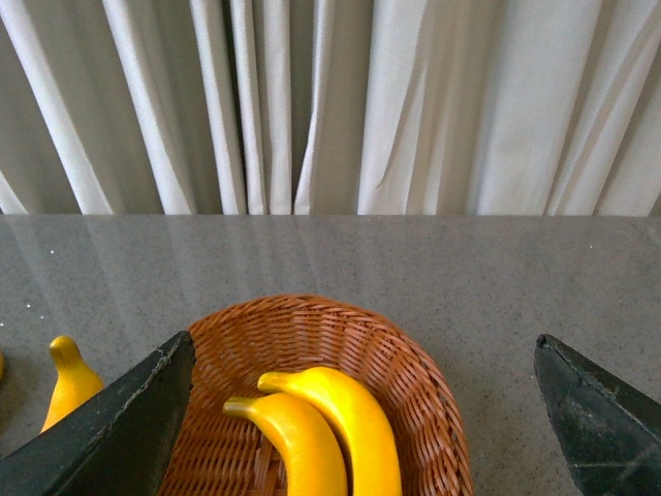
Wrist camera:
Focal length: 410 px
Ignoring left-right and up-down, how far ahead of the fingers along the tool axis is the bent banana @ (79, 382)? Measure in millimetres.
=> 135 millimeters
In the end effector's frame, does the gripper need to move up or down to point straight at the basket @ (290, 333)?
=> down
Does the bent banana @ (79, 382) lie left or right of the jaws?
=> left
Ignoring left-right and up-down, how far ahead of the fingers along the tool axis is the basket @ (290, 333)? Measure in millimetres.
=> 213 millimeters
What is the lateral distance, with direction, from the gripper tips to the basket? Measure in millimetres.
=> 45 millimeters left
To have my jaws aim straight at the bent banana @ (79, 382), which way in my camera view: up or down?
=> down
